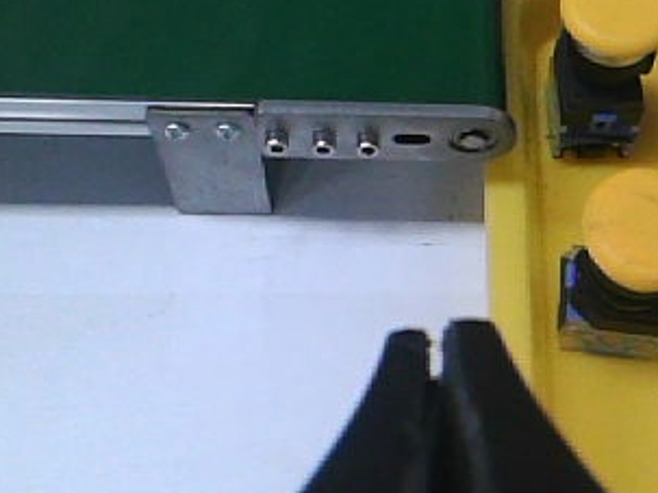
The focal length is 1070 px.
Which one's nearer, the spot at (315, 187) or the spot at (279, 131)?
The spot at (279, 131), it seems.
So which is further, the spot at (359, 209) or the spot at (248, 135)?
The spot at (359, 209) lies farther out.
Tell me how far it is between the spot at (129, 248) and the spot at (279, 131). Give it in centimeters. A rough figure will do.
Just about 8 centimetres.
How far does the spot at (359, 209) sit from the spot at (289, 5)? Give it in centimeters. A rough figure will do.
The distance is about 8 centimetres.
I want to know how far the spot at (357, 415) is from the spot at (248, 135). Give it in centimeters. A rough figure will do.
The distance is about 25 centimetres.
